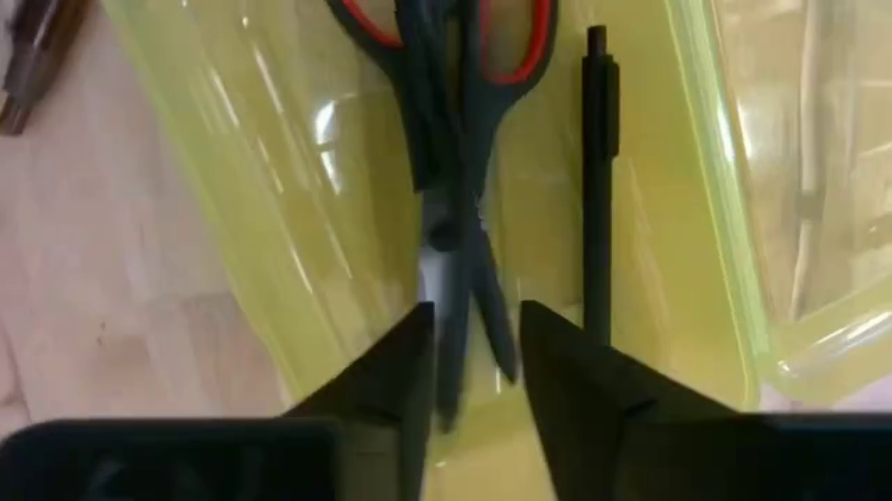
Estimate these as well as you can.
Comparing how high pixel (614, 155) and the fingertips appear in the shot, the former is higher.
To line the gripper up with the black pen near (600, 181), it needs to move 4.3 cm to the right.
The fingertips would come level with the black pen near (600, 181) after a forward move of 6.2 cm.
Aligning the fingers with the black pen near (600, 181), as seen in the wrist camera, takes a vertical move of 2.3 cm up.
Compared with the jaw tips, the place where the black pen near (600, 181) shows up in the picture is higher.
